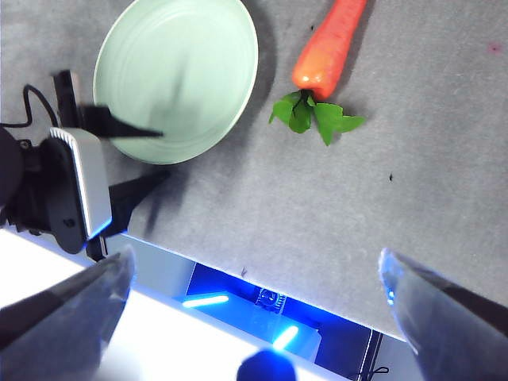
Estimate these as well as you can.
Say how the jaws should travel, in their own frame, to arrive at the carrot at (320, 63).
=> 52 mm to the right / 62 mm up / 207 mm forward
TCP to the plate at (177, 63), side/vertical/depth components?
=> 92 mm to the left / 58 mm up / 310 mm forward
